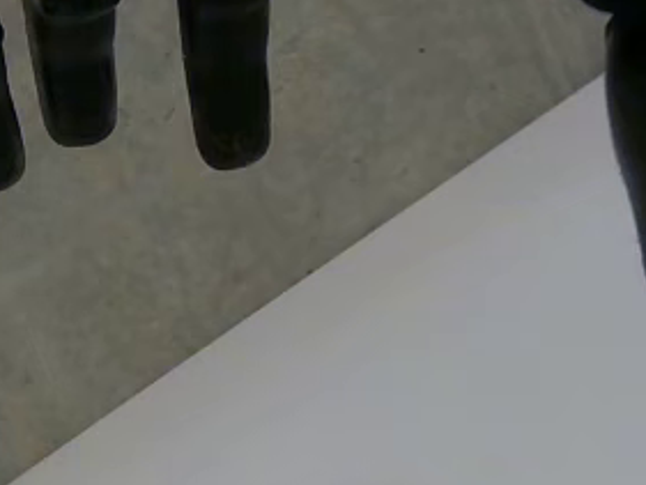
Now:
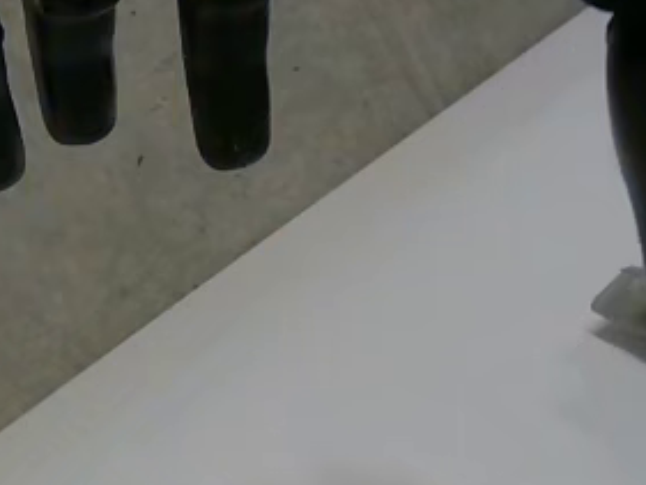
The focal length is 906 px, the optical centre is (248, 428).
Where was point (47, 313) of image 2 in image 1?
[160, 296]
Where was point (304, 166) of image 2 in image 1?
[425, 151]
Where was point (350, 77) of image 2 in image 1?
[476, 59]
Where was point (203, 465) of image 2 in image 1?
[338, 453]
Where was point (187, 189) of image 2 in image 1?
[304, 173]
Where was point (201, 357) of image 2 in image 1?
[323, 343]
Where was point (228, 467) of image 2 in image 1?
[367, 456]
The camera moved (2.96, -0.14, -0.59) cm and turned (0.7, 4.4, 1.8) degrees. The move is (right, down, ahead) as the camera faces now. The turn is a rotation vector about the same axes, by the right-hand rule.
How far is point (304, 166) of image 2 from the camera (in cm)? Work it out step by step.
Same point in image 1: (425, 151)
Lens distortion: small
With the camera's turn undone = (425, 151) rotated by (-0.7, -4.4, -1.8) degrees = (345, 162)
Disparity in x = 345 − 304 = 41 px
Pixels from centre = 345 − 248 = 97 px
Depth = (focal length × move right − pixels from centre × move ahead) / disparity = (906 × 2.96 − 97 × (-0.59)) / 41 = (2681.76 − (-57.23)) / 41 = 2738.99 / 41 = 66.8 cm
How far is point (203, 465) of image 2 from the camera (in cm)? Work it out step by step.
Same point in image 1: (338, 453)
Lens distortion: small
With the camera's turn undone = (338, 453) rotated by (-0.7, -4.4, -1.8) degrees = (269, 462)
Disparity in x = 269 − 203 = 66 px
Pixels from centre = 269 − 248 = 21 px
Depth = (focal length × move right − pixels from centre × move ahead) / disparity = (906 × 2.96 − 21 × (-0.59)) / 66 = (2681.76 − (-12.39)) / 66 = 2694.15 / 66 = 40.8 cm
